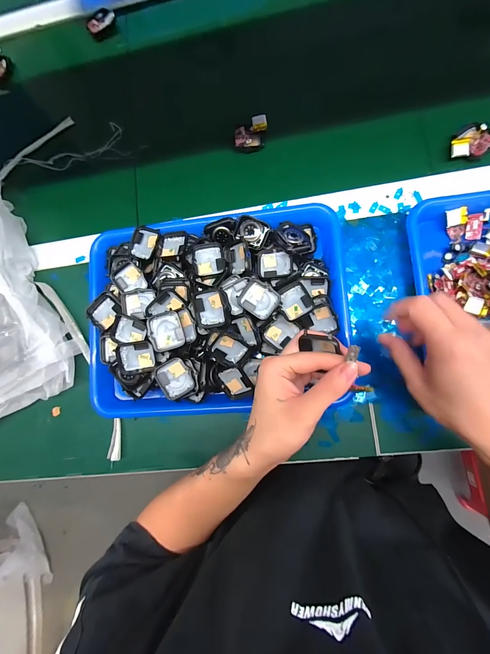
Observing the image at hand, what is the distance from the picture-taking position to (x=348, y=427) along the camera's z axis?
0.333 metres

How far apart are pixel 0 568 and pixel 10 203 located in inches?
50.16

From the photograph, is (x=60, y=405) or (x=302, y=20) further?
(x=302, y=20)

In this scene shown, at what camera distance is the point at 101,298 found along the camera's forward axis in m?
0.349

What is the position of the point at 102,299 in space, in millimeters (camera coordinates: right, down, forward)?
(-185, -35, 349)

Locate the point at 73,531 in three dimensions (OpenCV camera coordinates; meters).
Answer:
(-0.663, 0.789, 1.038)

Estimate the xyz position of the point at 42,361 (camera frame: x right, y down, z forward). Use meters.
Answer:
(-0.254, 0.043, 0.338)

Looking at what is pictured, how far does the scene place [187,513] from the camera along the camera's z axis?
0.284 metres

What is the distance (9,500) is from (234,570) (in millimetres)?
1384

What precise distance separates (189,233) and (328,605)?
39.1 centimetres

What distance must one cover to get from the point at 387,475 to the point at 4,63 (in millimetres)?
900

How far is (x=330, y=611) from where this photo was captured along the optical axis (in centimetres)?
20.0

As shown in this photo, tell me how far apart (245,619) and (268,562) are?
1.77 inches

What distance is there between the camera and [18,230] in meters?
0.396

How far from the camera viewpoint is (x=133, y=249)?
0.354m

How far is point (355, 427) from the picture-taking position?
1.091 ft

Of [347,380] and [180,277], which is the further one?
[180,277]

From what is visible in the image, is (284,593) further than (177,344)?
No

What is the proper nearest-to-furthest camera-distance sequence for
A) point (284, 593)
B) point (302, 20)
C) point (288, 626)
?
point (288, 626), point (284, 593), point (302, 20)

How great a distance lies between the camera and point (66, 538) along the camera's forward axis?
3.395 ft

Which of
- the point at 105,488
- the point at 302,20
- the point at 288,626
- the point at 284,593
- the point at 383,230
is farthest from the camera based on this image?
the point at 105,488

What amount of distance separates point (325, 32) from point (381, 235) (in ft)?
2.637

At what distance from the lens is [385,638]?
0.584ft
